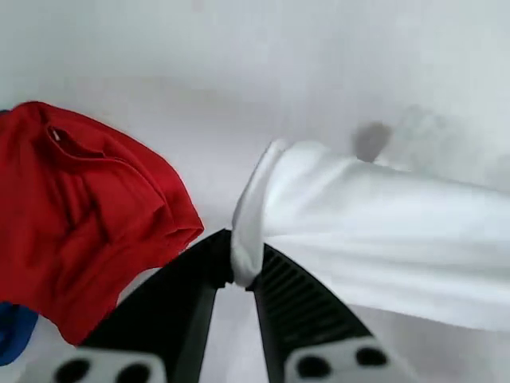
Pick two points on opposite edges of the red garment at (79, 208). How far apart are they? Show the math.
True span ≈ 14.7 cm
Edge pixels: (22, 305), (123, 135)
Span in the image = √((123 − 22)² + (305 − 135)²) = 198 px
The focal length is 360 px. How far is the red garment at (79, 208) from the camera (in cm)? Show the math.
Depth = focal length × true span ÷ span in the image = 360 × 14.7 ÷ 198 = 26.7 cm
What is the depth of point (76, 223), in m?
0.274
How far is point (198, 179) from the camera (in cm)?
30.3
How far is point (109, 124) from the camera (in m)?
0.308
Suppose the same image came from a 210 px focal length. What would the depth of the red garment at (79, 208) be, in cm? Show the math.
Depth = focal length × true span ÷ span in the image = 210 × 14.7 ÷ 198 = 15.6 cm
